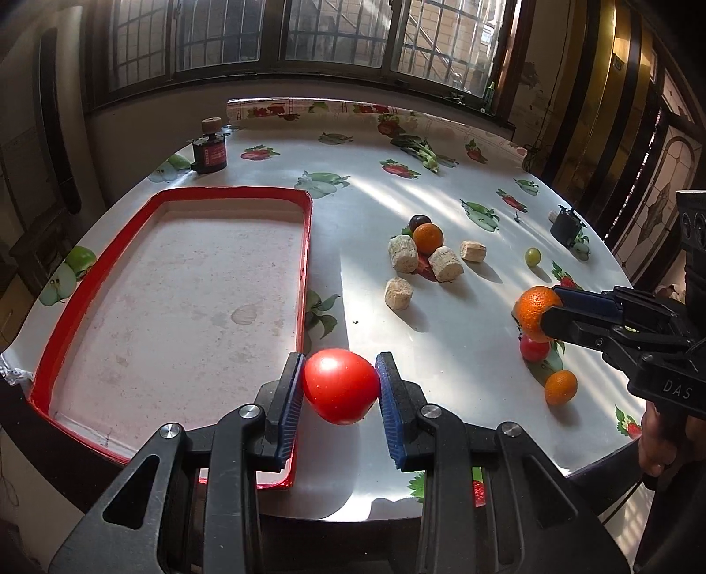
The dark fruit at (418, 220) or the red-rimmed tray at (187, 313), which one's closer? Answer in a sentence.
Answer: The red-rimmed tray sits closer.
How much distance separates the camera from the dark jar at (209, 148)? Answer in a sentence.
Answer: It's about 0.363 m away.
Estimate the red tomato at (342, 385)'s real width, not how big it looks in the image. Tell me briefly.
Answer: About 0.033 m, judging by the image.
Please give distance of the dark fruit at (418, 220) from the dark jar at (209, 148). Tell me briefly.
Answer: approx 0.342 m
